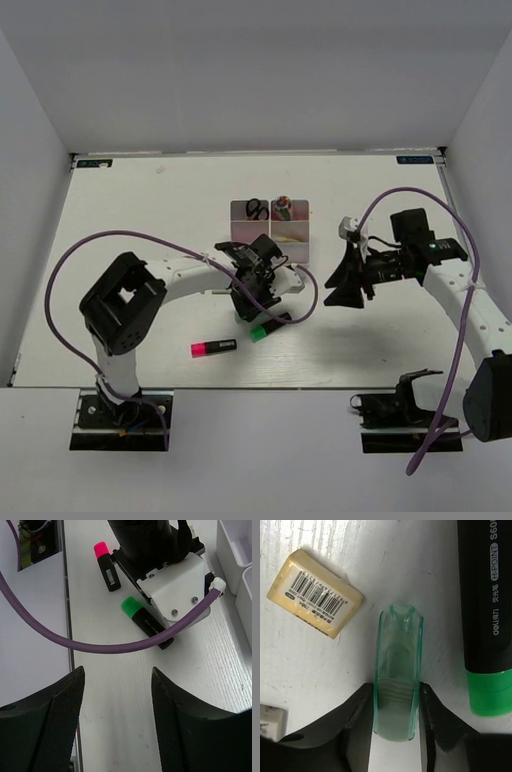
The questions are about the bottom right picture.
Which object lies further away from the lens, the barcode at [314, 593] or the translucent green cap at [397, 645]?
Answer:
The translucent green cap.
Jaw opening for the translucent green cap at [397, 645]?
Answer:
Approx. 0.023 m.
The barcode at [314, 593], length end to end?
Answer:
Approx. 0.020 m.
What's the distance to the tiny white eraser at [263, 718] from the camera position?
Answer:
Approx. 0.146 m.
